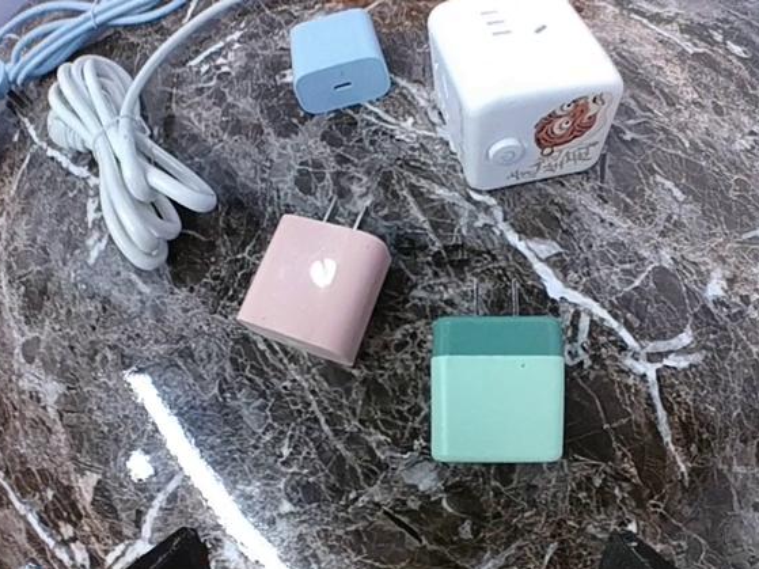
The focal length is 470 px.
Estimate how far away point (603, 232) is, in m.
0.172
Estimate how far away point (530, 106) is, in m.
0.133
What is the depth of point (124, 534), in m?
0.162
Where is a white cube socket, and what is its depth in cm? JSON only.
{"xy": [527, 82], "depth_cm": 12.8}
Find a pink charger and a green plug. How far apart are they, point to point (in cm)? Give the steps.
Pink charger: at (310, 302), depth ≈ 14.9 cm
Green plug: at (496, 365), depth ≈ 13.6 cm
Difference across the image ≈ 6.1 cm
Depth difference = 14.9 - 13.6 = 1.3 cm
Straight-line distance = √(difference across the image² + depth difference²) = √(6.1² + 1.3²) = 6.2 cm
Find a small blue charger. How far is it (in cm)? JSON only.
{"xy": [340, 67], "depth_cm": 17.9}
